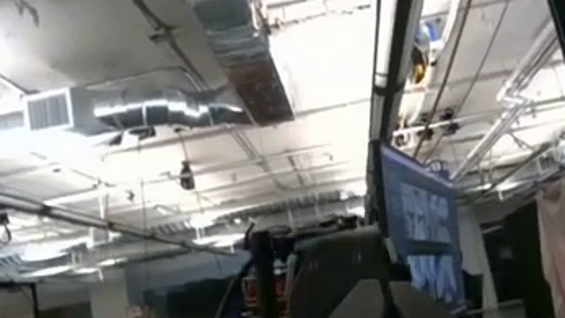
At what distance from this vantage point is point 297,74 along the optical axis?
12.270 feet

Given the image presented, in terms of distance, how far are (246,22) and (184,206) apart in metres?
2.93

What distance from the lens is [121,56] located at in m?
3.58

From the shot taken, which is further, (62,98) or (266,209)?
(266,209)

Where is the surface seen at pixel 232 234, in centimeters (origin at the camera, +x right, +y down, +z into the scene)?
(-50.3, 77.1, 542.1)

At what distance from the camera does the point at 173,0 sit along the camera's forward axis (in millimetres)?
3122

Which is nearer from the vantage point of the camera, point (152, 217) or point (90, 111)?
point (90, 111)

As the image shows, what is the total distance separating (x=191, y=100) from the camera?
12.666 feet

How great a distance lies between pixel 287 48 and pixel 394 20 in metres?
1.20

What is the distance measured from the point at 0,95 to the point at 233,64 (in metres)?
1.74

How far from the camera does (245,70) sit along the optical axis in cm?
331.1

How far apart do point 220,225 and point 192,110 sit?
1835 millimetres

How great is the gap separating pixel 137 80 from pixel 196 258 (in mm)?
2140

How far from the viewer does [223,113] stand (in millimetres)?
3954

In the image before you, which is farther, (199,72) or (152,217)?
(152,217)

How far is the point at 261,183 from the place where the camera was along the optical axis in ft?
17.74

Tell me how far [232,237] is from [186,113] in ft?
6.27

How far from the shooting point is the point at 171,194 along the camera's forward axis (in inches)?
213.72

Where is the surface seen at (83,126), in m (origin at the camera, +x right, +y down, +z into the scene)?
(-1.317, -0.207, 3.718)

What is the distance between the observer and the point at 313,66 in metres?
3.64

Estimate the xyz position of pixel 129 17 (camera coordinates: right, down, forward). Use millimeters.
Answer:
(-866, -803, 3219)
